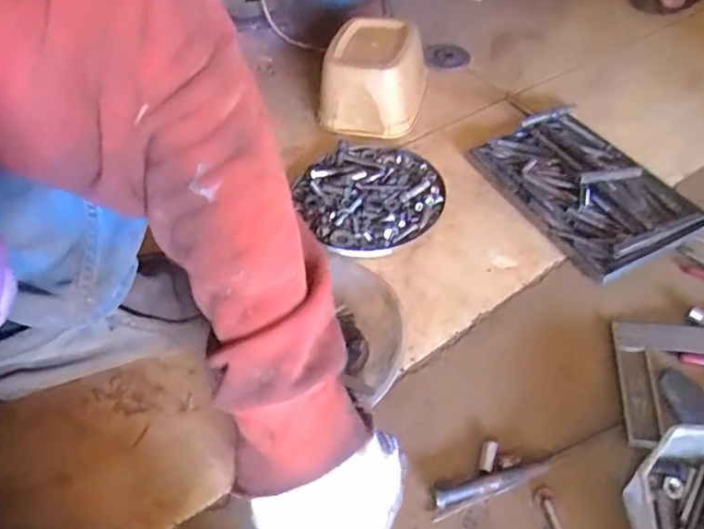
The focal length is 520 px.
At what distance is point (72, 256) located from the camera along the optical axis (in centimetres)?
41.1

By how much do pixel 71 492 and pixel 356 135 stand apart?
0.510m

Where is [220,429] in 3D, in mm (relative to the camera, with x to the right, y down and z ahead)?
(-115, 144, 473)

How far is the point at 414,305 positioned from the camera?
53.3 centimetres

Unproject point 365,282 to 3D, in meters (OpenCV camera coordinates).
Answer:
(0.013, 0.016, 0.491)

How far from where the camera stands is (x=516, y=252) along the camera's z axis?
565 mm

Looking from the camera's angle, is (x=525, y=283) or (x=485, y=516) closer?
(x=485, y=516)

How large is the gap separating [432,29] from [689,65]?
0.468m

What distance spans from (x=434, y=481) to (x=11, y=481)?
35.0 cm

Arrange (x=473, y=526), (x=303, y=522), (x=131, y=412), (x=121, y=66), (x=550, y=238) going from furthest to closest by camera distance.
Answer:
(x=550, y=238), (x=131, y=412), (x=473, y=526), (x=303, y=522), (x=121, y=66)

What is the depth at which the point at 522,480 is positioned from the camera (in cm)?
41.4

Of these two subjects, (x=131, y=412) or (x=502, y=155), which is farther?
(x=502, y=155)

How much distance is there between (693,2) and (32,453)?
1099 mm

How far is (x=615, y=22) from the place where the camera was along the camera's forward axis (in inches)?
33.69

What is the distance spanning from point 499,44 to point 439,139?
1.023ft

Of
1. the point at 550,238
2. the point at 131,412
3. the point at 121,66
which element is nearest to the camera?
the point at 121,66

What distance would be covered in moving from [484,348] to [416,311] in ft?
0.255

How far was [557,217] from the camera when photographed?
0.577 m

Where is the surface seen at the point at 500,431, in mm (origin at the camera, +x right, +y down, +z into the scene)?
(129, 144, 445)

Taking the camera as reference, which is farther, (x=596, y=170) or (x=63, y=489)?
(x=596, y=170)

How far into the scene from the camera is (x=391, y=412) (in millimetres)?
469

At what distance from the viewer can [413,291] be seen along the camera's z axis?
0.546 meters

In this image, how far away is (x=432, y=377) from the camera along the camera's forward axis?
0.485m
